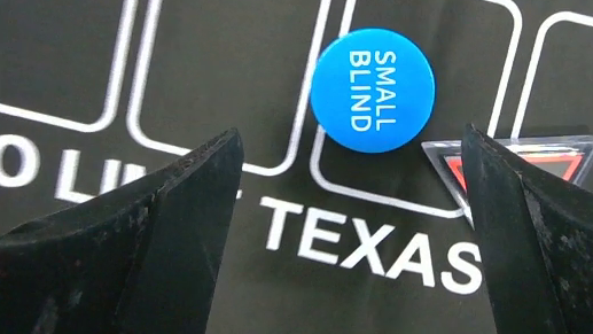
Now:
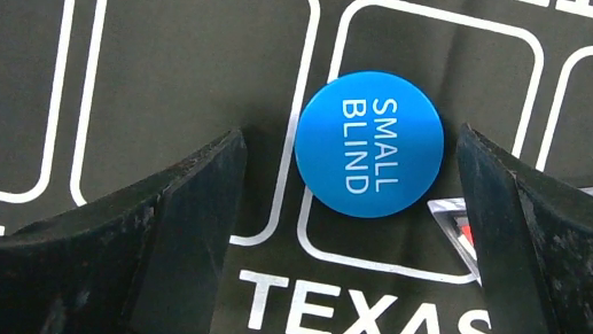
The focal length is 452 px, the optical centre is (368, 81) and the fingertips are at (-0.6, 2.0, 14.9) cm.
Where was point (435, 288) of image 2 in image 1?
[427, 220]
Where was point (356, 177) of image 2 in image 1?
[360, 117]
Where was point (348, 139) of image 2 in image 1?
[354, 84]
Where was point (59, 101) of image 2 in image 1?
[124, 49]
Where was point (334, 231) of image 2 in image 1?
[342, 164]
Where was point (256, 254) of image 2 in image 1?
[276, 183]
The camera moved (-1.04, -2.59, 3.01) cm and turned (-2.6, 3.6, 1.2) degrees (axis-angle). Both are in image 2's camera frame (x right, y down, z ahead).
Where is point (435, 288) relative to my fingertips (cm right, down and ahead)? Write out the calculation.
Match in image 1: (427, 220)
Lens distortion: small
Without the rotation = (427, 220) rotated by (2.6, -3.6, -1.2) degrees = (400, 196)
Shift in y = 196 - 288 = -92 px
Pixels from centre = 196 - 81 = 115 px
Depth = (focal length × move down - pixels from centre × move ahead) / shift = (452 × (-2.59) - 115 × 3.01) / (-92) = (-1170.68 - 346.15) / (-92) = -1516.83 / (-92) = 16.5 cm
Right of the camera = (x - centre x) × depth / focal length = (435 - 368) × 16.5 / 452 = 2.4 cm
Down from the camera = (y - centre y) × depth / focal length = (288 - 81) × 16.5 / 452 = 7.6 cm
Offset = (right, down, depth) - fingertips = (2.4, 7.6, 16.5) - (-0.6, 2.0, 14.9) = (3.0, 5.6, 1.6) cm
Would the fingertips close on that exact spot? no
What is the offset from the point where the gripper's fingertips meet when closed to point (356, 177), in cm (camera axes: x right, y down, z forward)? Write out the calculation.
Match in image 1: (360, 117)
Lens distortion: small
Without the rotation = (360, 117) rotated by (2.6, -3.6, -1.2) degrees = (332, 97)
Shift in y = 97 - 177 = -80 px
Pixels from centre = 97 - 81 = 16 px
Depth = (focal length × move down - pixels from centre × move ahead) / shift = (452 × (-2.59) - 16 × 3.01) / (-80) = (-1170.68 - 48.16) / (-80) = -1218.84 / (-80) = 15.2 cm
Right of the camera = (x - centre x) × depth / focal length = (356 - 368) × 15.2 / 452 = -0.4 cm
Down from the camera = (y - centre y) × depth / focal length = (177 - 81) × 15.2 / 452 = 3.2 cm
Offset = (right, down, depth) - fingertips = (-0.4, 3.2, 15.2) - (-0.6, 2.0, 14.9) = (0.2, 1.2, 0.3) cm
Would the fingertips close on that exact spot? maybe
